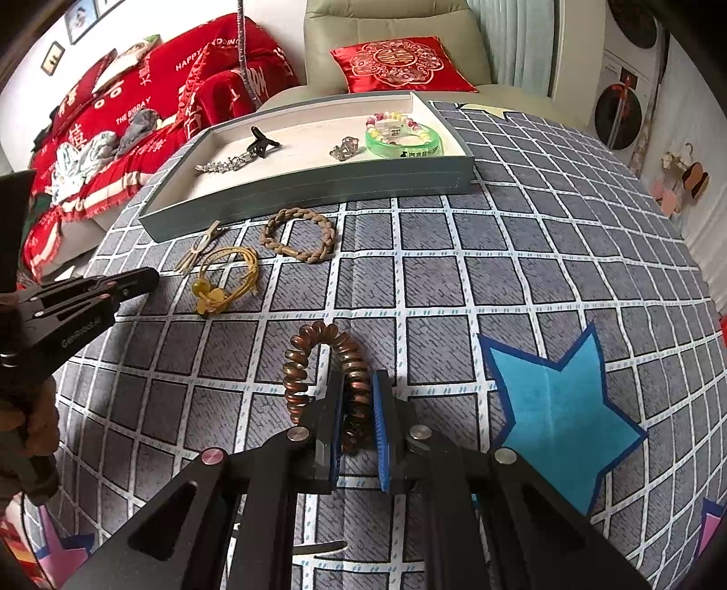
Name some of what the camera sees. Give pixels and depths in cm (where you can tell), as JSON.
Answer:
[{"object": "brown coil hair tie", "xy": [318, 363]}, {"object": "tray", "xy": [318, 182], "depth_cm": 18.5}]

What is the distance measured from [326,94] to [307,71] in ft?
1.263

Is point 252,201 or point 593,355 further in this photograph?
point 252,201

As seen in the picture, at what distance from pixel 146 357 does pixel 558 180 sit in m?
0.392

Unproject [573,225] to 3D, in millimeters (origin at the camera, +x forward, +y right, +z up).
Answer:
(174, 182, 71)

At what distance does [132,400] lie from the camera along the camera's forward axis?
0.439ft

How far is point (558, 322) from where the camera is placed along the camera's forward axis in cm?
13.4

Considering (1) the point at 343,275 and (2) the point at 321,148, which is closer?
(1) the point at 343,275

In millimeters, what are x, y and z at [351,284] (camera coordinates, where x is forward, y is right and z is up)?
(162, -2, 15)

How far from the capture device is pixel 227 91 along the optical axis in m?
0.603

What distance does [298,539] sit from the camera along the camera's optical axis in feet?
0.302

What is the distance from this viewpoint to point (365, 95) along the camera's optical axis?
0.285m

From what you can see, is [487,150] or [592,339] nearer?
[592,339]

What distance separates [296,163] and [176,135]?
0.914 meters

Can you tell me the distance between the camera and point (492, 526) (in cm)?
4.8

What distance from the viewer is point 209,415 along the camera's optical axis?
0.419 ft

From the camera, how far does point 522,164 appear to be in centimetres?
22.4

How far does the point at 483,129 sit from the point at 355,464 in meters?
0.378
